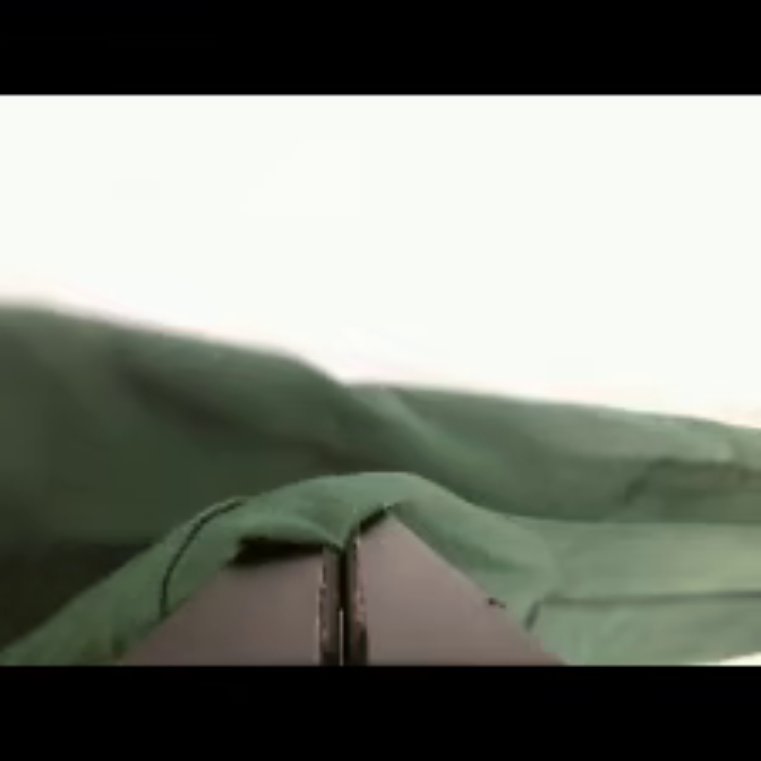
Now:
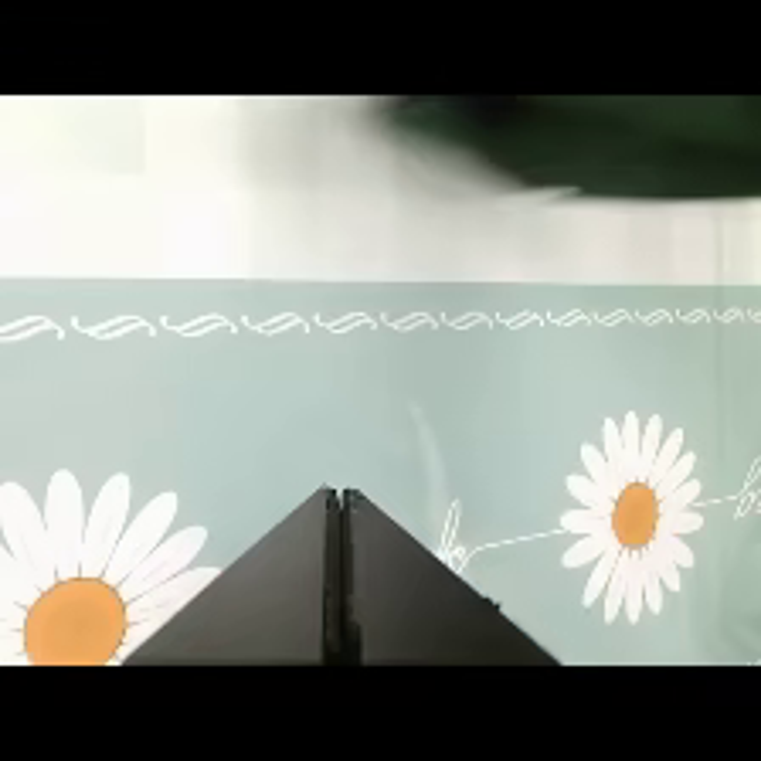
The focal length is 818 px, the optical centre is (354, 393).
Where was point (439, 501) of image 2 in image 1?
out of view
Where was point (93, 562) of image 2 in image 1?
out of view
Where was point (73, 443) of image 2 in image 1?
out of view
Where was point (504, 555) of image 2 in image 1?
out of view
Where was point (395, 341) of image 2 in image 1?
out of view
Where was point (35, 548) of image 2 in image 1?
out of view
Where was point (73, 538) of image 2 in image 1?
out of view
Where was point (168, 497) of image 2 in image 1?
out of view
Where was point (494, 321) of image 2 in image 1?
out of view
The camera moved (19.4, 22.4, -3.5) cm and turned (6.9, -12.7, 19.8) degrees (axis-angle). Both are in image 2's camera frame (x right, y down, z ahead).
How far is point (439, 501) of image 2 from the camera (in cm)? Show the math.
In image 1: out of view, so can't triangulate
Depth ≈ 39.6 cm
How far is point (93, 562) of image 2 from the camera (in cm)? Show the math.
In image 1: out of view, so can't triangulate
Depth ≈ 31.5 cm
